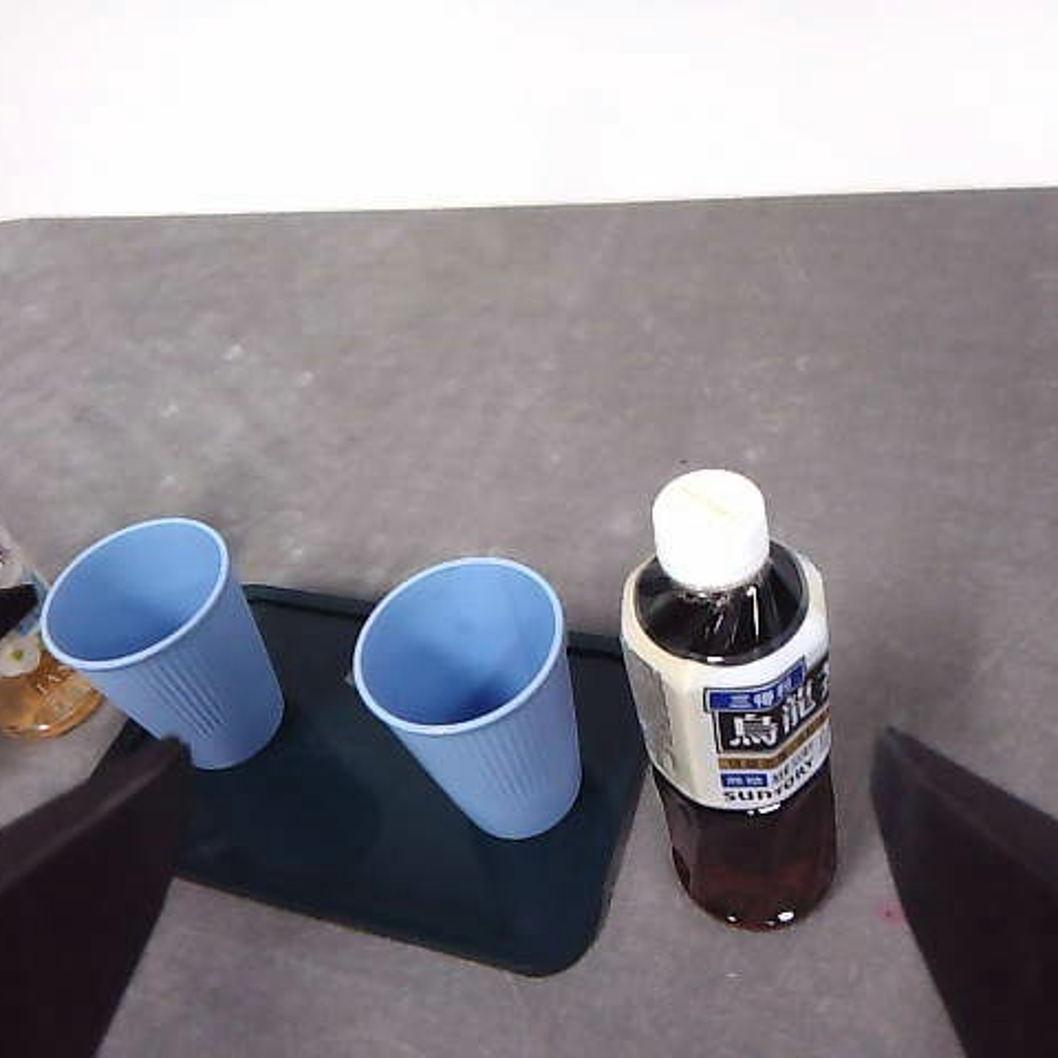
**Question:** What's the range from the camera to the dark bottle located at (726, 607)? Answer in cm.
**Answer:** 27.5 centimeters

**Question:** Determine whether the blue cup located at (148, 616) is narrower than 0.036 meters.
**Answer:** No

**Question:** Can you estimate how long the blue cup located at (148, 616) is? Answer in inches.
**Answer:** 4.7 inches

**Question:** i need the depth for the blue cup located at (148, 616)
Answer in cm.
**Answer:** 47.5 centimeters

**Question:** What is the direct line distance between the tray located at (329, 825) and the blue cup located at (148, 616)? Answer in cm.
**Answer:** 13.2 centimeters

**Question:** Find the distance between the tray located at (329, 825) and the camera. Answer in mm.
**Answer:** 454 millimeters

